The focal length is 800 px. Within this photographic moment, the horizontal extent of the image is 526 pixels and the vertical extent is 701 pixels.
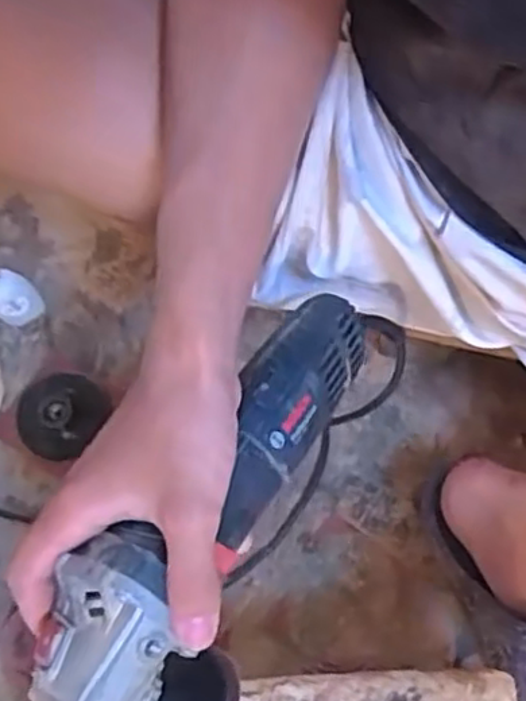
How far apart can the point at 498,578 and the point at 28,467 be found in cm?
44.8

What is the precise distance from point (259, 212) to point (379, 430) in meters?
0.386

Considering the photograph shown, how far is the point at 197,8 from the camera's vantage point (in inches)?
16.54

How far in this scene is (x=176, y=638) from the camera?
1.217 feet

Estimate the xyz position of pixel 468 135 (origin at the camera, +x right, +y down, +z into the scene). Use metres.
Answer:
(0.102, -0.101, 0.401)

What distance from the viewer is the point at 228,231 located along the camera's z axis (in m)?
0.403

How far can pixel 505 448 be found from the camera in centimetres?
72.9

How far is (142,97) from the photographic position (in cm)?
45.7

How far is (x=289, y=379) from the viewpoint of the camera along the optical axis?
1.472 ft

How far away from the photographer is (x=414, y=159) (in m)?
0.442

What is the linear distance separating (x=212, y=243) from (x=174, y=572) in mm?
155

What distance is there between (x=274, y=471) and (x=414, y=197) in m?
0.172

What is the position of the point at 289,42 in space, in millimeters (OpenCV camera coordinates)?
(17, -144, 423)

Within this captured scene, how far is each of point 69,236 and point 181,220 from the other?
0.483m

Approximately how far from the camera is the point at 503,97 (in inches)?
15.10

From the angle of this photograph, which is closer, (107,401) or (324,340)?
(324,340)

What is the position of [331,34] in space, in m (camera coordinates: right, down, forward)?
(0.039, -0.155, 0.441)

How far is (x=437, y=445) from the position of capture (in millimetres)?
738

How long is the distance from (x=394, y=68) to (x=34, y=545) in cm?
29.2
